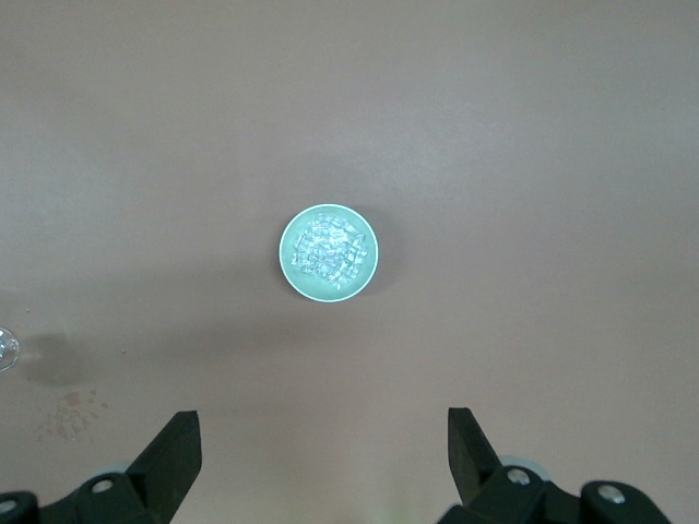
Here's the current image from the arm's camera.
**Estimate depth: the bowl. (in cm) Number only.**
59.8

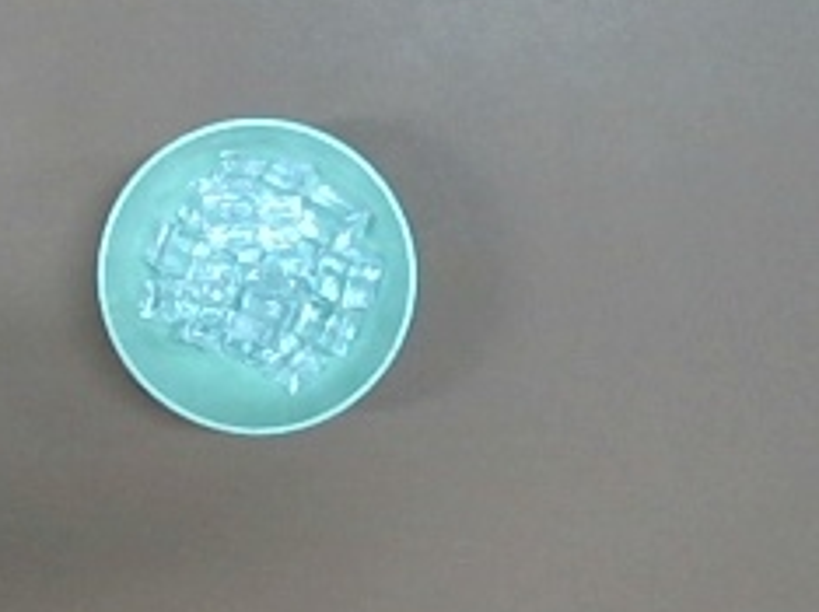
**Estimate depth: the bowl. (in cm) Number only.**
59.6

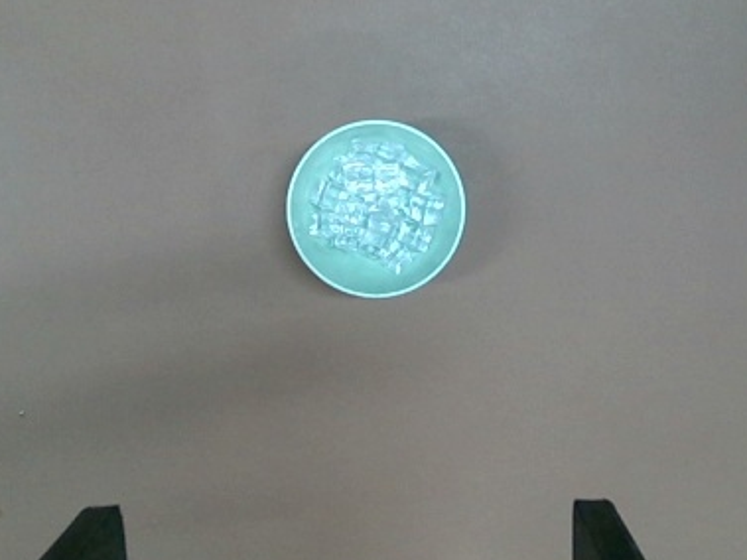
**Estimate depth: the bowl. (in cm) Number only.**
59.8

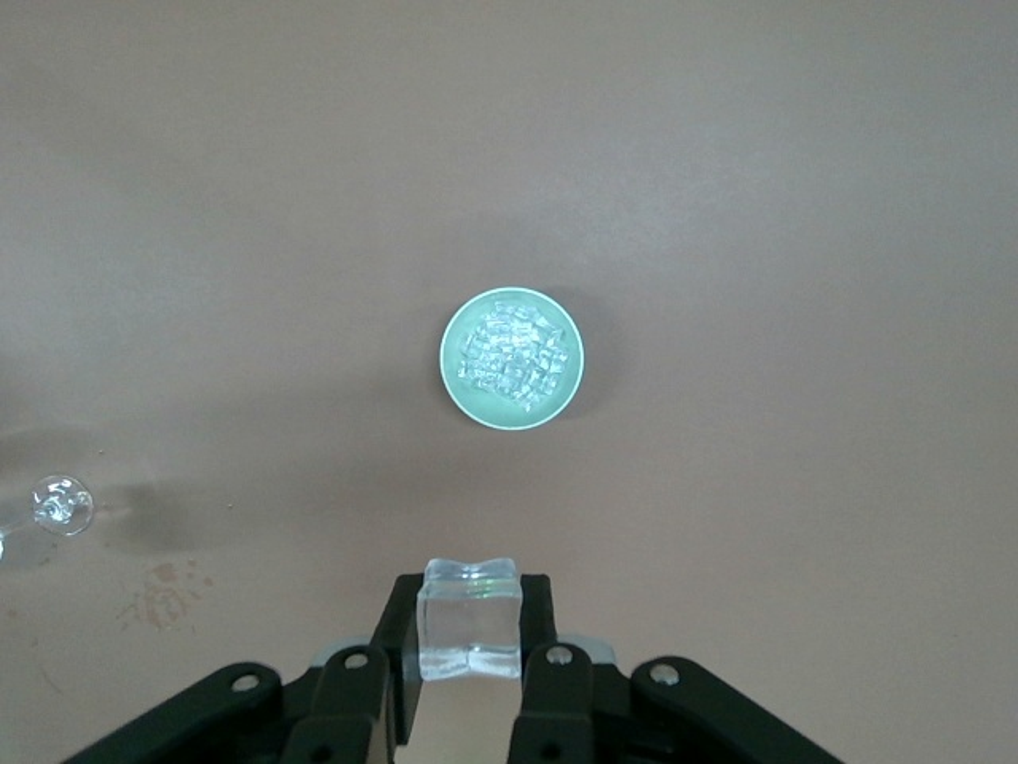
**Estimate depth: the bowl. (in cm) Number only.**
60.0

